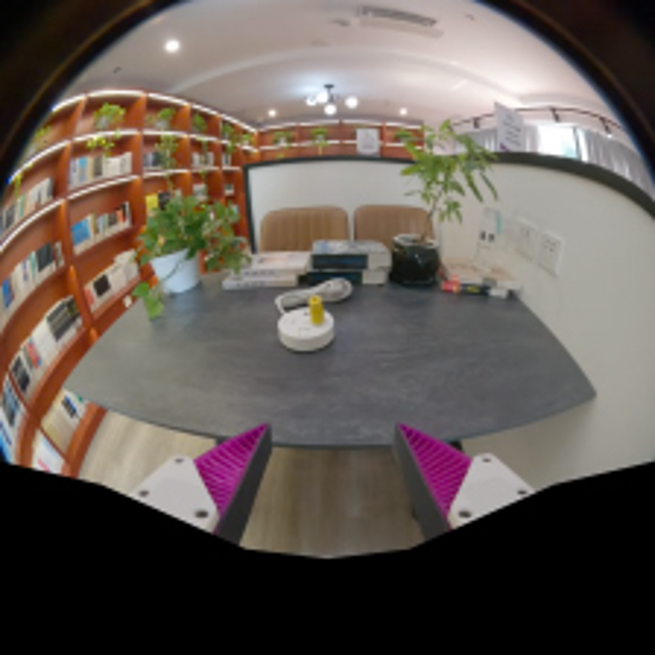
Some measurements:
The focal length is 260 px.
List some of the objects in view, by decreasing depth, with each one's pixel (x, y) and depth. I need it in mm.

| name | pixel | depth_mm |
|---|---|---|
| green potted plant | [320, 135] | 3841 |
| brown chair | [381, 223] | 1140 |
| brown chair | [279, 229] | 1119 |
| book | [288, 261] | 700 |
| book | [235, 282] | 675 |
| book | [358, 276] | 655 |
| book | [451, 267] | 646 |
| white plant pot | [173, 273] | 638 |
| book | [326, 252] | 632 |
| black plant pot | [413, 261] | 606 |
| green potted plant | [176, 232] | 567 |
| yellow cylinder | [317, 308] | 444 |
| white round power strip | [296, 328] | 441 |

